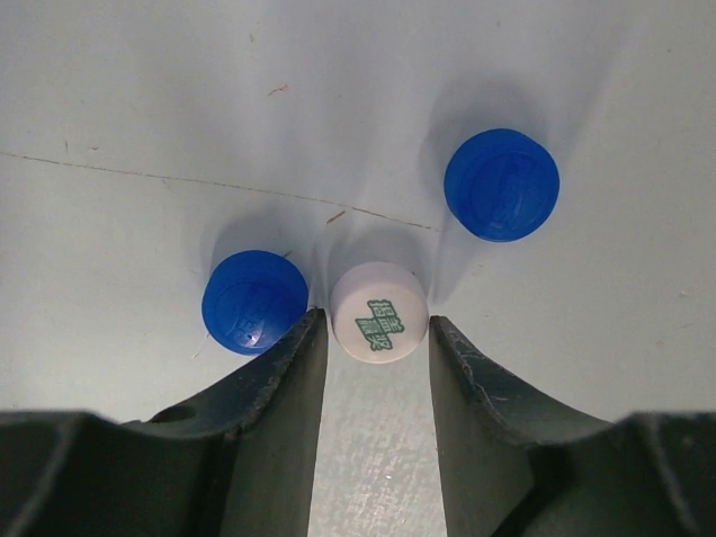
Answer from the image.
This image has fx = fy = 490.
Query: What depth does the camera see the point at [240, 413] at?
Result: 7.8 centimeters.
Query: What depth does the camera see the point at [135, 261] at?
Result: 14.5 centimeters.
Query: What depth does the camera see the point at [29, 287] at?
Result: 14.6 centimeters.
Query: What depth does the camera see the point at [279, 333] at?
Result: 14.1 centimeters.
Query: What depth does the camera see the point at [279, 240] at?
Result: 14.4 centimeters.
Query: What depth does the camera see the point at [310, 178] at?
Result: 13.7 centimeters.
